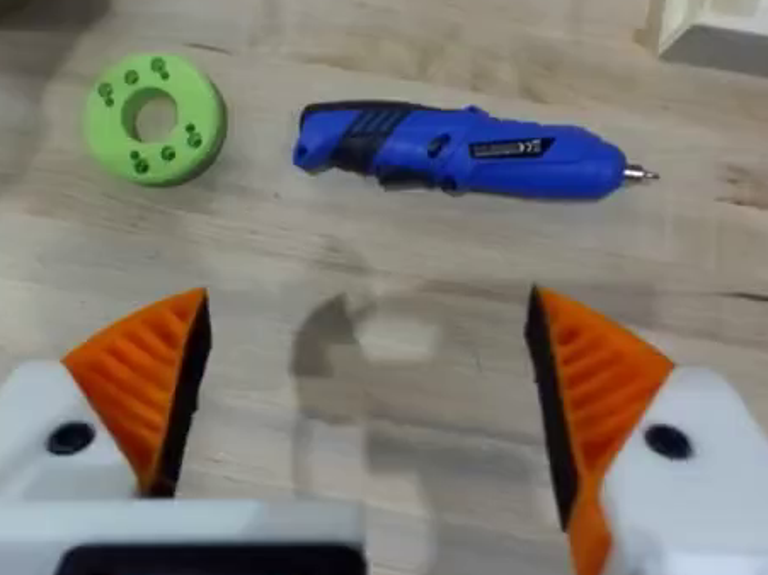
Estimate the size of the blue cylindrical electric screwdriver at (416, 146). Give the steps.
True span: about 19.8 cm
Opposite edges: (299, 138), (625, 162)
Span in pixels = sqrt((625 - 299)^2 + (162 - 138)^2) = 327 px
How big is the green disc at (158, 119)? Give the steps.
True span: about 9.1 cm
Opposite edges: (85, 119), (225, 119)
Span in pixels = 225 - 85 = 140 px
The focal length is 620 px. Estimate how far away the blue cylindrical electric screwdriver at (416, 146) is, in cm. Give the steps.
Depth = focal length * true span / span in pixels = 620 * 19.8 / 327 = 37.5 cm
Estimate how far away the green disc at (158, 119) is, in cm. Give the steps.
Depth = focal length * true span / span in pixels = 620 * 9.1 / 140 = 40.3 cm
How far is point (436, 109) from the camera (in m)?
0.392
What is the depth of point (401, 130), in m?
0.381
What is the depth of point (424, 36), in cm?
42.4
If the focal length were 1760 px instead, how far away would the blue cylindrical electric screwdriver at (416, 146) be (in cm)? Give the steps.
Depth = focal length * true span / span in pixels = 1760 * 19.8 / 327 = 106.6 cm
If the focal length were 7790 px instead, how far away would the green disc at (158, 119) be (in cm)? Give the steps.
Depth = focal length * true span / span in pixels = 7790 * 9.1 / 140 = 506.4 cm
